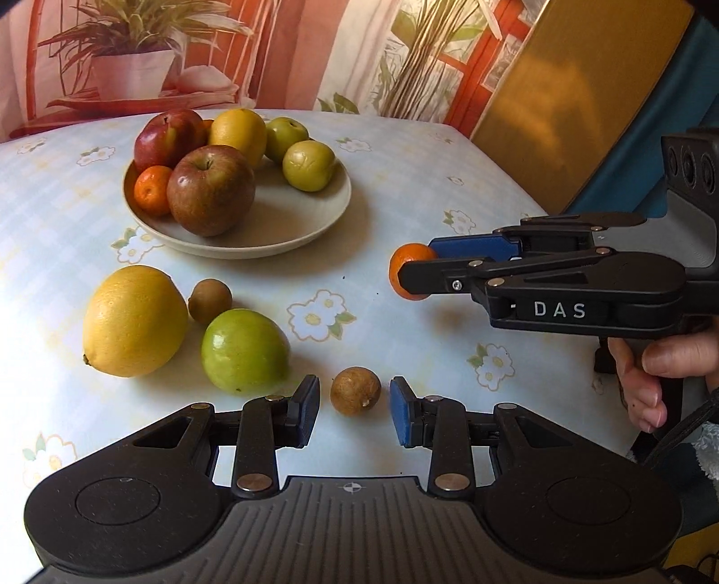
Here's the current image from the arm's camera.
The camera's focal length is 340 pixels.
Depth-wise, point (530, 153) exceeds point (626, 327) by 573 millimetres.
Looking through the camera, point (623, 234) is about 135 millimetres away.
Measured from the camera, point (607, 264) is 109 millimetres away.
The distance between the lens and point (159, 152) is 210 millimetres.
